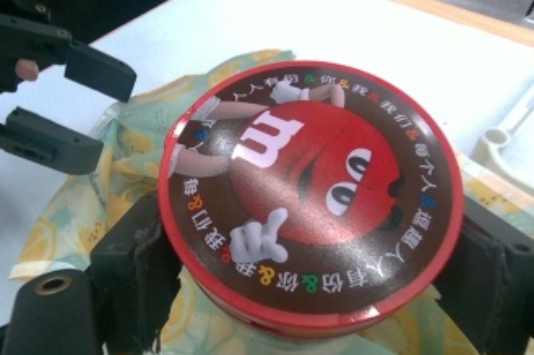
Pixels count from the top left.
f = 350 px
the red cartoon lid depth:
6.3 cm
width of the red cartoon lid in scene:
5.3 cm
